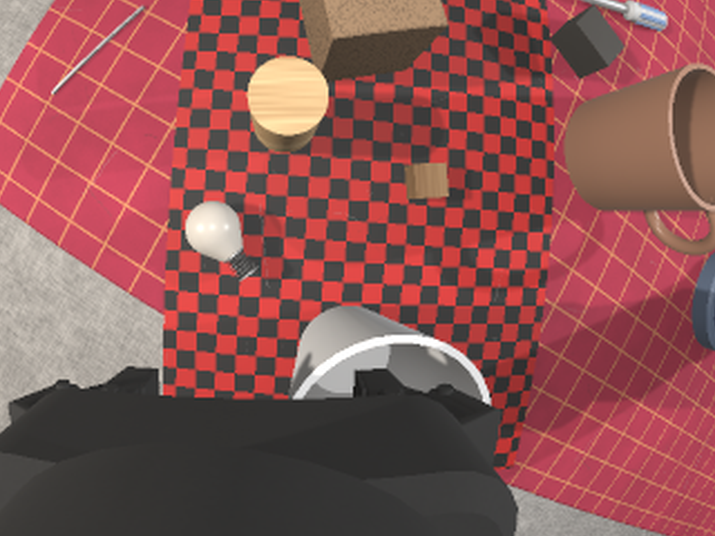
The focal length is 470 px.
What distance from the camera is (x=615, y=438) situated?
1.090ft

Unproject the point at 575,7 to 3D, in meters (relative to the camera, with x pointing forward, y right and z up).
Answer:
(0.283, 0.169, 0.182)

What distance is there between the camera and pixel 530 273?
296mm

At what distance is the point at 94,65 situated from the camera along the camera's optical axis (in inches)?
9.11

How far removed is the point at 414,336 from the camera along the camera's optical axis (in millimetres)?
166

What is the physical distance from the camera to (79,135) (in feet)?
0.773

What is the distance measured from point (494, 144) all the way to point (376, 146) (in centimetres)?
7.8

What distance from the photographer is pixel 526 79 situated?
0.280 meters

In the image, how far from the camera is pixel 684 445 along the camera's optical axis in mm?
355

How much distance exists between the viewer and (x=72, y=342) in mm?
875

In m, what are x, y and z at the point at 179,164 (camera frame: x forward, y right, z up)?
(0.249, -0.101, 0.059)
